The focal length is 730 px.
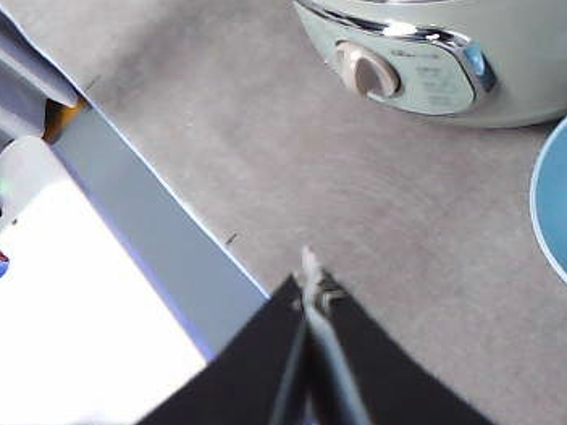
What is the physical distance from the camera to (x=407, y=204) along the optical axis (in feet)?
1.40

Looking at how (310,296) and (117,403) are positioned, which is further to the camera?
(117,403)

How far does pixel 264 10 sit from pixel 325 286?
45.7 cm

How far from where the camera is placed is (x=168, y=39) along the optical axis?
23.04 inches

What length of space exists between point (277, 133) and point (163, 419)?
0.42 metres

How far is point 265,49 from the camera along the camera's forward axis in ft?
1.75

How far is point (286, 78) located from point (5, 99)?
1.31 meters

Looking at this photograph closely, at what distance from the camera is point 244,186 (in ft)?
1.61

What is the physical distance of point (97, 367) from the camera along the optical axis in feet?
1.62

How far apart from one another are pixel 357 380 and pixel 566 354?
297 mm

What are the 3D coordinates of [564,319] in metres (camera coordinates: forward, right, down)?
(0.363, 0.139, 0.053)

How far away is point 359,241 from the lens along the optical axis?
43.3 centimetres

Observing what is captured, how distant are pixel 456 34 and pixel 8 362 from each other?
38.7cm

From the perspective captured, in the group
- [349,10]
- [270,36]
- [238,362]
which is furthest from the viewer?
[270,36]

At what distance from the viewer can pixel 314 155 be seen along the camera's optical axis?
473mm

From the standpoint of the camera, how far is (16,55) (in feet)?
5.38

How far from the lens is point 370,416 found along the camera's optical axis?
0.08m

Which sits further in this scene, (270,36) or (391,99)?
(270,36)

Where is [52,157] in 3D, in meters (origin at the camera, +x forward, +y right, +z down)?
(0.599, -0.188, -0.045)

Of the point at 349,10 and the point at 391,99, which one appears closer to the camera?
the point at 349,10

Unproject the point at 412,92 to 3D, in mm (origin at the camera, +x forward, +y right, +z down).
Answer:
(367, 66, -61)

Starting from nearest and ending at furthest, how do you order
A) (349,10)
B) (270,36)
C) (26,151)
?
(349,10) < (270,36) < (26,151)
